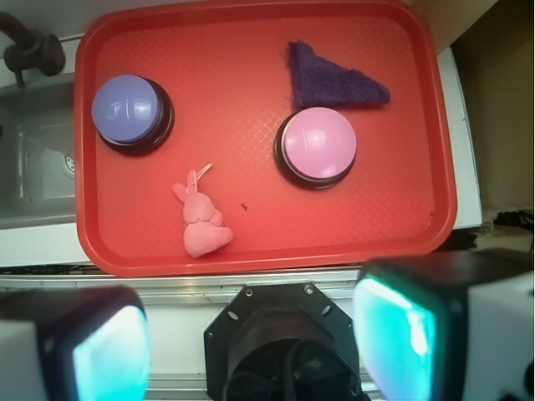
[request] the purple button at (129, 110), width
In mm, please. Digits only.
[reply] 83
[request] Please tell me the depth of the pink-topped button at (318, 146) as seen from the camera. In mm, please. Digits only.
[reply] 297
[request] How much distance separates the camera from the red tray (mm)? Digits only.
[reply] 332
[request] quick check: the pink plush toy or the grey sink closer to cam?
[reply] pink plush toy
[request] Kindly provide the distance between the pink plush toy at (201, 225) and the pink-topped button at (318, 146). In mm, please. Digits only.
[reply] 152
